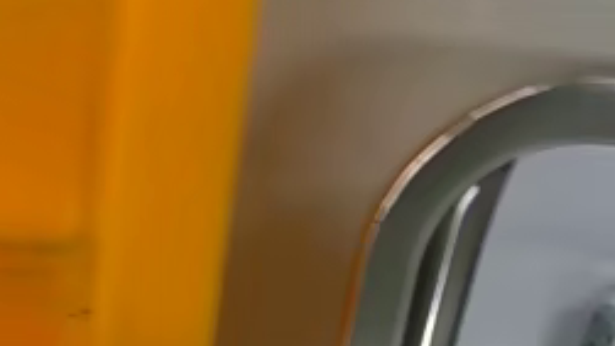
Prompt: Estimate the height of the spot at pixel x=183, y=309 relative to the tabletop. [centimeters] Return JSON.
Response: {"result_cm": 6.9}

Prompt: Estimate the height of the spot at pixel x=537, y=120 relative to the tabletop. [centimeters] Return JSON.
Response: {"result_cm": 2.9}

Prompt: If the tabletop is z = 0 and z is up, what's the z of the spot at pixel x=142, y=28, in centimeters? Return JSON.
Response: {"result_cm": 6.9}

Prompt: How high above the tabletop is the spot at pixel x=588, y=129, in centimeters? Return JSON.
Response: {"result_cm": 2.9}

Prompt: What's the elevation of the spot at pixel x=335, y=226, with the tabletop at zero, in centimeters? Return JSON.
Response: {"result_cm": 0.0}

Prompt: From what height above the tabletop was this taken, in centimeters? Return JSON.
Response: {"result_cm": 18.4}

